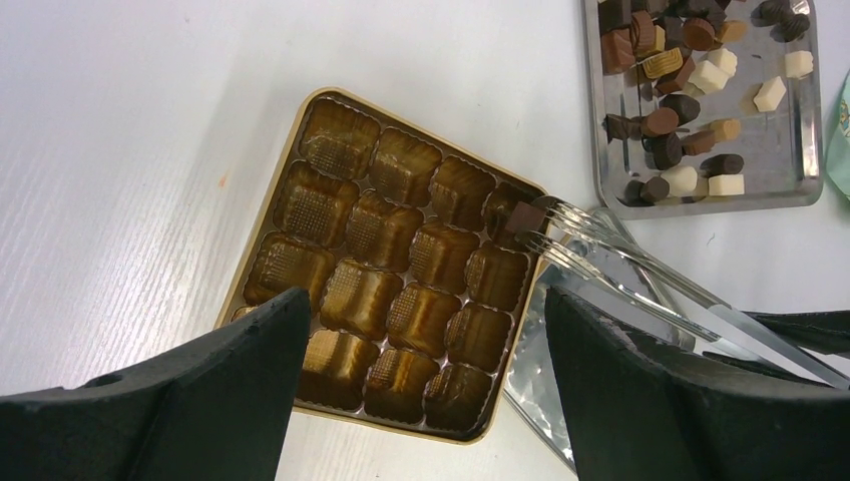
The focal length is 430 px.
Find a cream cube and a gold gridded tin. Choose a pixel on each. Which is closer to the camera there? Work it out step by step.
Cream cube: pixel (771, 92), depth ≈ 46.6 cm
Gold gridded tin: pixel (379, 232), depth ≈ 30.2 cm
Compare the depths: 30.2 < 46.6
Closer: gold gridded tin
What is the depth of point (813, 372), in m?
0.258
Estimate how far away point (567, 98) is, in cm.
38.0
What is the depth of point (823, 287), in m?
0.528
